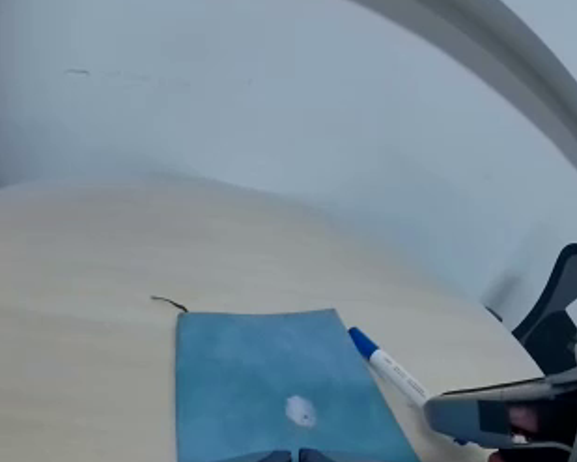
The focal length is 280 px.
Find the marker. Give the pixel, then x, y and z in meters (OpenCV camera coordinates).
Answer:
[391,367], at (0.093, 0.117, 0.219)

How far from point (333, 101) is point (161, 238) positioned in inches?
24.91

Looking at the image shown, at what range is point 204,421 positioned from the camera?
5.48 inches

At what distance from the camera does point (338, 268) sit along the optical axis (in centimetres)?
44.9

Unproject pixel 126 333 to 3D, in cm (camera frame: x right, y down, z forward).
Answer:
(-13.1, 7.5, 19.7)

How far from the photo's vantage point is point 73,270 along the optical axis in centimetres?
25.8

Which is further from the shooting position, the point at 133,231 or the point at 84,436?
the point at 133,231

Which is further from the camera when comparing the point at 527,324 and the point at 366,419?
the point at 527,324

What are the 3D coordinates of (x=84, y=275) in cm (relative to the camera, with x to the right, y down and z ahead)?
(-20.8, 3.4, 25.3)

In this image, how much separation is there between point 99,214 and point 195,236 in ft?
0.534

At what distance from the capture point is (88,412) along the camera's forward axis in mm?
126

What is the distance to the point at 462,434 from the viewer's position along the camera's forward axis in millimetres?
130

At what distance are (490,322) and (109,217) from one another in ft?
2.239

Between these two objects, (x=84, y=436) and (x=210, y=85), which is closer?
(x=84, y=436)

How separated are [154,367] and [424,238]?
1008 millimetres

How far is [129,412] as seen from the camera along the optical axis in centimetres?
13.5

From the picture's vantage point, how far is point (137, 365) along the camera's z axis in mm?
171

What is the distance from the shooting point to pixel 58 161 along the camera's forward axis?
72.1cm
